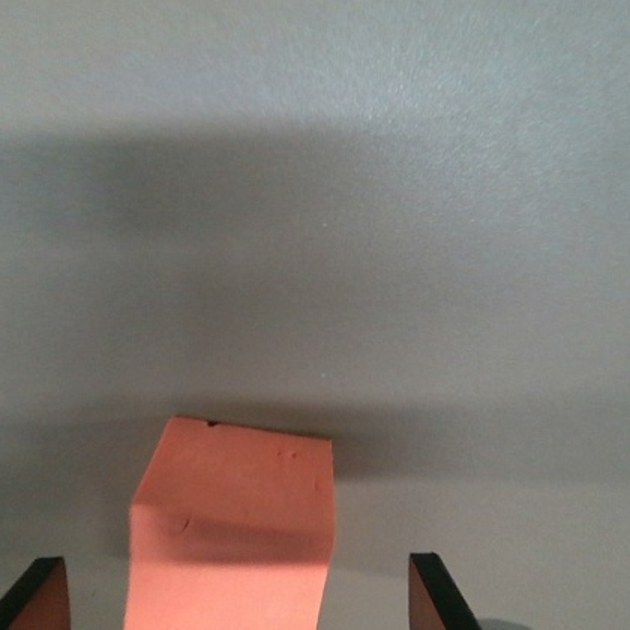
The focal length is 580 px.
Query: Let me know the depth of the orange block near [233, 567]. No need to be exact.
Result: Approx. 7 inches.
